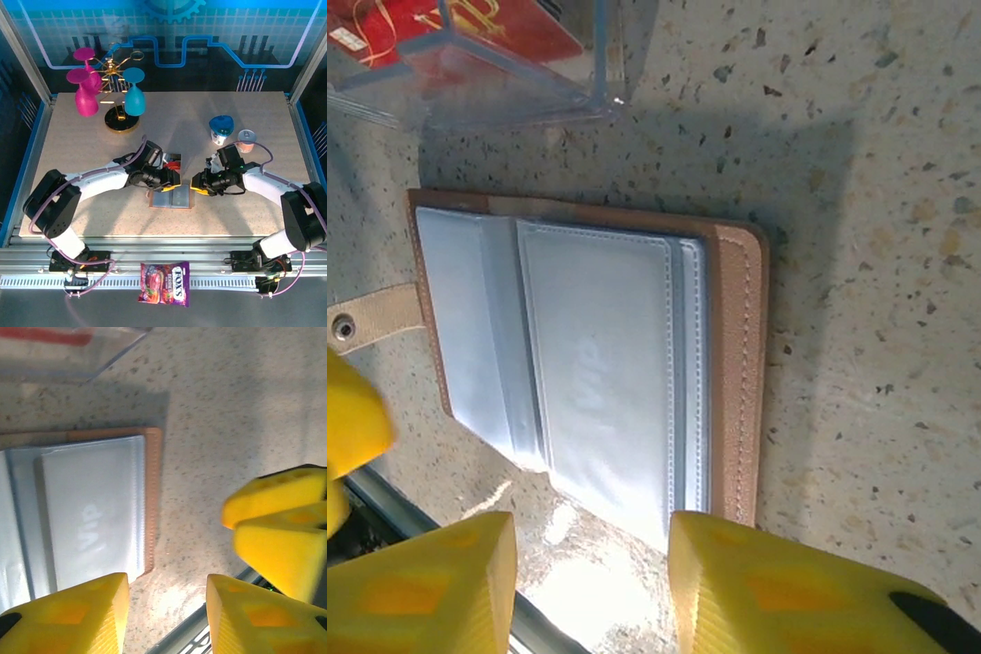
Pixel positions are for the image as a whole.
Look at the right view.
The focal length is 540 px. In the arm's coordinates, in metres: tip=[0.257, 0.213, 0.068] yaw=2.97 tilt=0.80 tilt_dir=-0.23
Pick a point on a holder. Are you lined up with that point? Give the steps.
Holder: at (597, 374)
Where the gripper would land, going straight down: (759, 414)
Offset right in the picture ≈ -0.048 m
Offset up in the picture ≈ -0.004 m
Picture right, in the arm's axes = (cos(yaw), sin(yaw)) = (cos(2.97), sin(2.97)) = (-0.985, 0.171)
Picture up, in the arm's axes = (-sin(yaw), cos(yaw)) = (-0.171, -0.985)
Move = offset right × picture right + offset up × picture up = -0.048 × (-0.985, 0.171) + (-0.004) × (-0.171, -0.985) = (0.048, -0.004) m
Goal = tip + move = (0.257, 0.213) + (0.048, -0.004) = (0.305, 0.209) m
Length of the move = √(0.048² + (-0.004)²) = 0.048 m
Lined up (within 0.02 m)? 0.048 ≥ 0.02, so no
